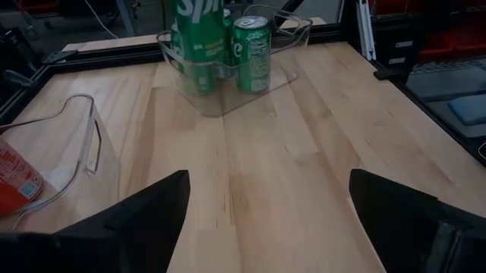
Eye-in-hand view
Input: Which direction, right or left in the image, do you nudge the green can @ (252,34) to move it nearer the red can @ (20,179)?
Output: left
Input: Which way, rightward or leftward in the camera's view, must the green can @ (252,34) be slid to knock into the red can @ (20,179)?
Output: leftward
